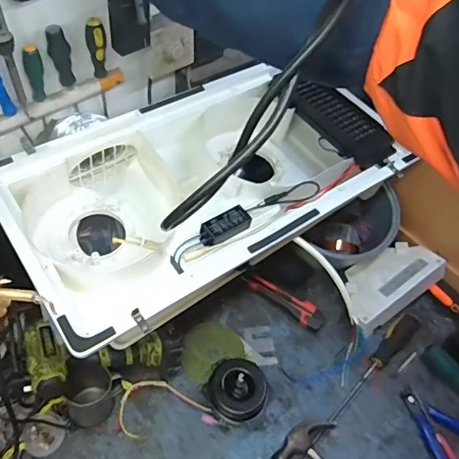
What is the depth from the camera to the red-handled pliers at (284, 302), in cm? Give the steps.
Edge pixels: (245, 274), (320, 328)
True size across the line of sight ≈ 16.4 cm
Size in pixels = √((320 - 245)² + (328 - 274)²) = 92 px
Focal length ≈ 470 px
Depth = focal length · true size / size in pixels = 470 · 16.4 / 92 = 83.8 cm
